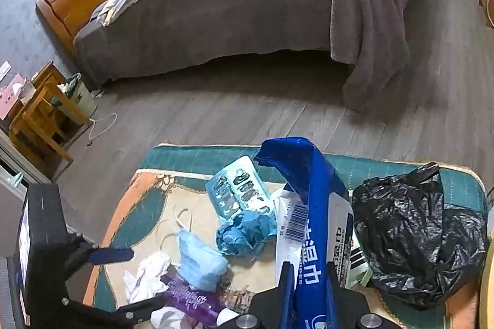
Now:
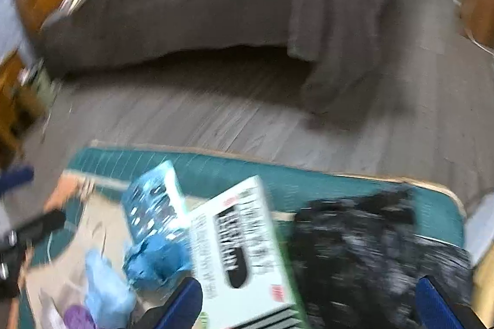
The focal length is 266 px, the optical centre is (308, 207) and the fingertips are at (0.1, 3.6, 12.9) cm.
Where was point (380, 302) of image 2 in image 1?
[421, 247]
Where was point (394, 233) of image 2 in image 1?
[429, 199]
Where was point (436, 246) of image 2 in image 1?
[460, 209]
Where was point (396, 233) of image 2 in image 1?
[431, 200]
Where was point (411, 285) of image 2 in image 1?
[443, 235]
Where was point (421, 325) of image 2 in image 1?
[450, 265]
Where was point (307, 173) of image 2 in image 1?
[361, 160]
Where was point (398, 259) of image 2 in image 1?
[433, 217]
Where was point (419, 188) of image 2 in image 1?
[447, 169]
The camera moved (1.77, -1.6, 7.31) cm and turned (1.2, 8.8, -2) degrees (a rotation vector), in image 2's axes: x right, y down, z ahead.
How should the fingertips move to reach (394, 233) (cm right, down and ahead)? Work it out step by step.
In image 1: (429, 199)
Lens distortion: small
Corrected for the turn = (429, 199) rotated by (-1.2, -8.8, 2) degrees = (383, 208)
Parallax in y = 208 - 233 = -25 px
Pixels from centre = 208 - 207 = 1 px
Depth = (focal length × move down - pixels from centre × move ahead) / parallax = (266 × (-1.6) - 1 × 7.31) / (-25) = (-425.6 - 7.31) / (-25) = -432.91 / (-25) = 17.3 cm
Right of the camera ≈ 5.8 cm
Down from the camera ≈ 1.7 cm
Offset = (right, down, depth) - fingertips = (5.8, 1.7, 17.3) - (0.1, 3.6, 12.9) = (5.7, -1.9, 4.4) cm
Between the fingers? no
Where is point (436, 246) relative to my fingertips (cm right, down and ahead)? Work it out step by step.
In image 1: (460, 209)
Lens distortion: too large to triangulate
Depth by eye ≈ 16.5 cm
Right of the camera ≈ 8.8 cm
Down from the camera ≈ 2.7 cm
Offset = (right, down, depth) - fingertips = (8.8, 2.7, 16.5) - (0.1, 3.6, 12.9) = (8.7, -0.9, 3.6) cm
Between the fingers? no
